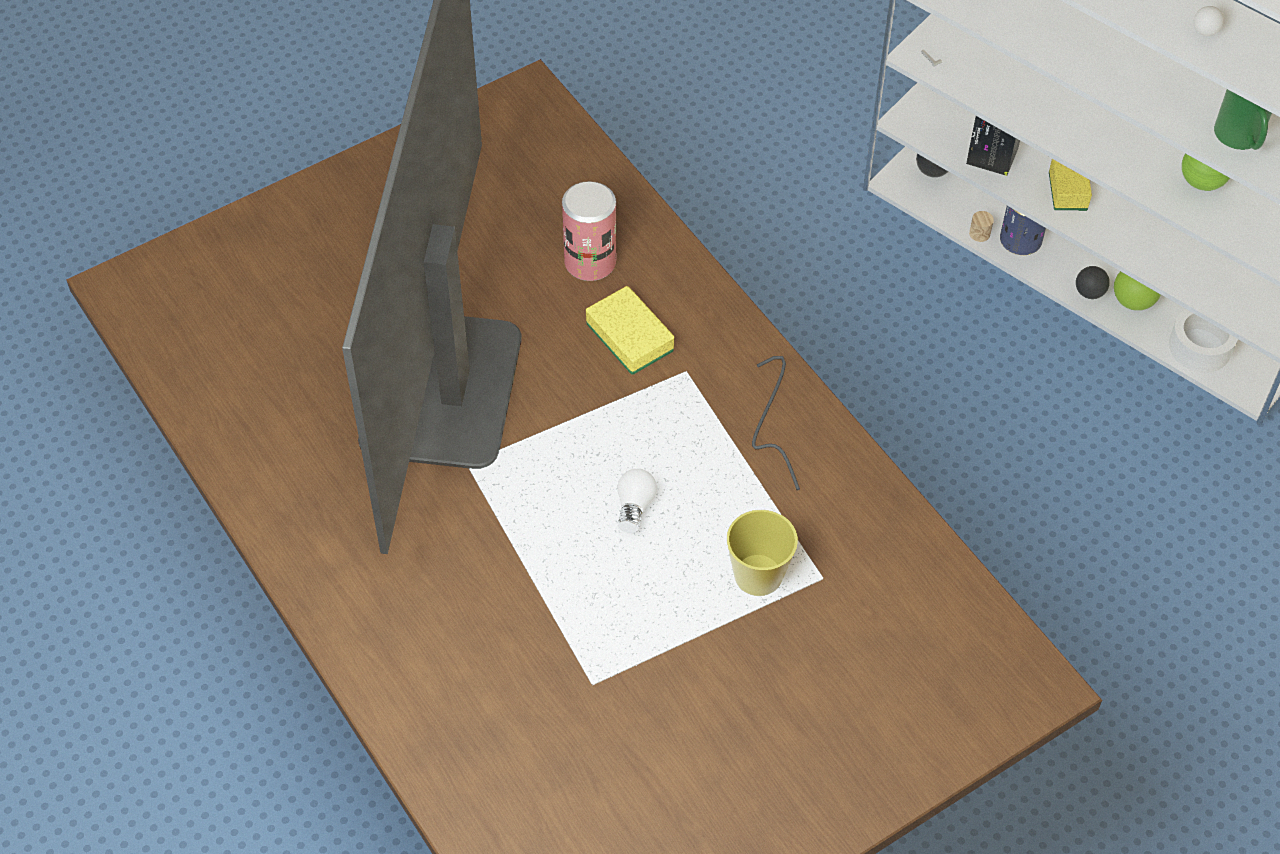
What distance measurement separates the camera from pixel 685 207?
12.097ft

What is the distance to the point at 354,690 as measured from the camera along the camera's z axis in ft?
7.599

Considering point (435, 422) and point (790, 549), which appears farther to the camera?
point (435, 422)

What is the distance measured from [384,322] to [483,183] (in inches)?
25.70

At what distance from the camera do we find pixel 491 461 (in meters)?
2.479

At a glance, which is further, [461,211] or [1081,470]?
[1081,470]

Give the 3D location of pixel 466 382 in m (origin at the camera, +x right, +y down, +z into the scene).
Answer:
(-0.211, -0.054, 2.538)

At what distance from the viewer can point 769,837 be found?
2.219 metres

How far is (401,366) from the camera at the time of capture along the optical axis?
2.246 metres

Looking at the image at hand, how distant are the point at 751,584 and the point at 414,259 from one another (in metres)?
0.525

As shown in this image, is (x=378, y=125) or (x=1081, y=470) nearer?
(x=1081, y=470)

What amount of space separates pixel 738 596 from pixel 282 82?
185.7 centimetres

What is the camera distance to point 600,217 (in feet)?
8.372

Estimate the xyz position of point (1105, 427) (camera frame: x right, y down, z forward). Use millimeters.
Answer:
(763, 1, 3422)

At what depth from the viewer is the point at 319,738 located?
3094 millimetres

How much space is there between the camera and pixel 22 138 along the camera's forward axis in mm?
3772

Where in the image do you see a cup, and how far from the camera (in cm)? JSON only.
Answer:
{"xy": [760, 550], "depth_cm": 240.5}

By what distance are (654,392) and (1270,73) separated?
110.0 centimetres
